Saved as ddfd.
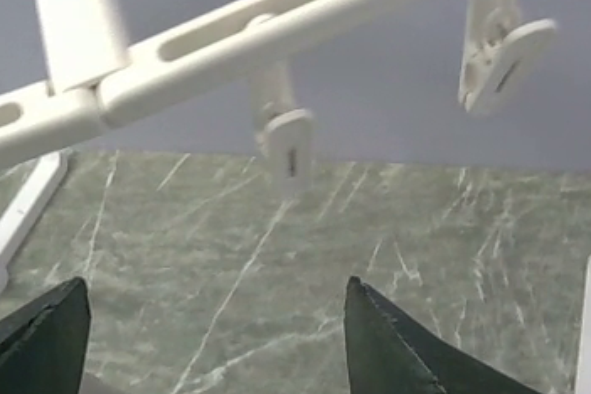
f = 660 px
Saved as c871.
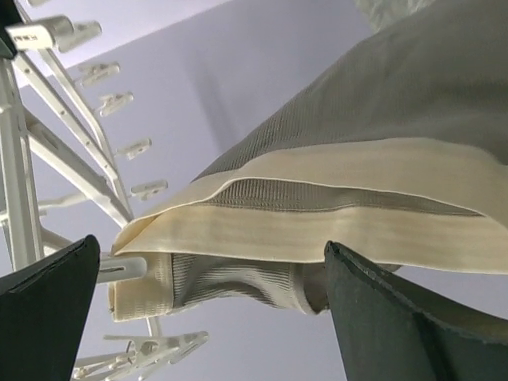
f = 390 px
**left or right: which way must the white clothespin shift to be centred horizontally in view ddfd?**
Left.

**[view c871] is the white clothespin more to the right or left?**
Left.

